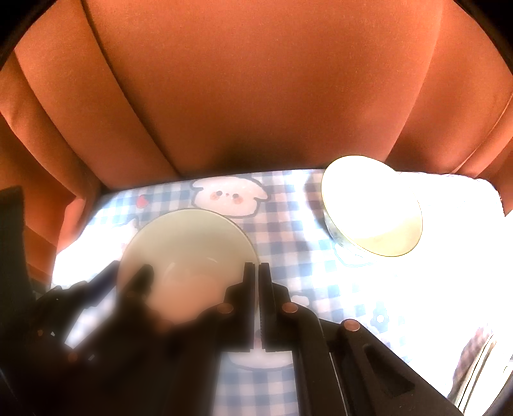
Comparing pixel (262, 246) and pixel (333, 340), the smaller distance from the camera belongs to pixel (333, 340).
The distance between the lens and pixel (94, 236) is 0.23 meters.
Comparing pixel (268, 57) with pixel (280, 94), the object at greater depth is pixel (280, 94).
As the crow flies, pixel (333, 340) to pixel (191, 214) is 0.12 meters.
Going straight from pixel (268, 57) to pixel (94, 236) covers 0.33 meters.
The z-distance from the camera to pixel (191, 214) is 0.14 meters.
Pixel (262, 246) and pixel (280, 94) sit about 0.17 meters from each other.
